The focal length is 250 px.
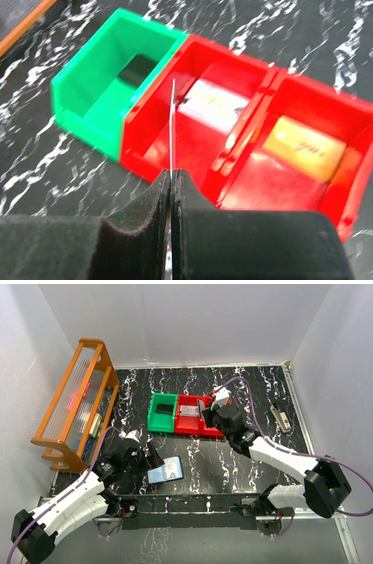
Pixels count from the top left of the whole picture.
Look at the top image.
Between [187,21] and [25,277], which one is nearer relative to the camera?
[25,277]

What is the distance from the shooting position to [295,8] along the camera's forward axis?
0.424 meters

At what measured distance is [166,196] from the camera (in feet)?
0.382

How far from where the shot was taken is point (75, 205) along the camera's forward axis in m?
0.332

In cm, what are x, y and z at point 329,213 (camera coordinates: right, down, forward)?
(13.8, 7.1, 24.1)

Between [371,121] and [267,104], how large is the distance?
10.5cm

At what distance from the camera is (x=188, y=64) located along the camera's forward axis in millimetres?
336

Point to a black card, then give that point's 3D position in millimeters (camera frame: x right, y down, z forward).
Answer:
(137, 72), at (-77, -107, 402)

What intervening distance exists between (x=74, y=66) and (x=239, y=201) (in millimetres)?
272

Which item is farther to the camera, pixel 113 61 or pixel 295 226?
pixel 113 61

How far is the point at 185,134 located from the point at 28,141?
24.2 cm

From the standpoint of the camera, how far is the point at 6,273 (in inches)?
1.14

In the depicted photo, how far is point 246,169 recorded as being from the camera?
0.320 m

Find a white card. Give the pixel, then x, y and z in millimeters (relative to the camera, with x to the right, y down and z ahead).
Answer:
(212, 104), at (36, -49, 358)

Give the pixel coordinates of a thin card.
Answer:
(173, 126)

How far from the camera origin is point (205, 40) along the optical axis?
0.313 metres

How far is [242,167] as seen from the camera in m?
0.317

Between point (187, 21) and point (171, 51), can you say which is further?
point (187, 21)

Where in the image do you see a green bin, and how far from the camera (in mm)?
(90,92), 373 mm

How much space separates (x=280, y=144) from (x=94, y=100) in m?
0.275

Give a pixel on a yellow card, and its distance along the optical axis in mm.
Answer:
(305, 146), 315 mm

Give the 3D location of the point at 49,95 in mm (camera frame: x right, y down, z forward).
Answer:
(-225, -72, 415)
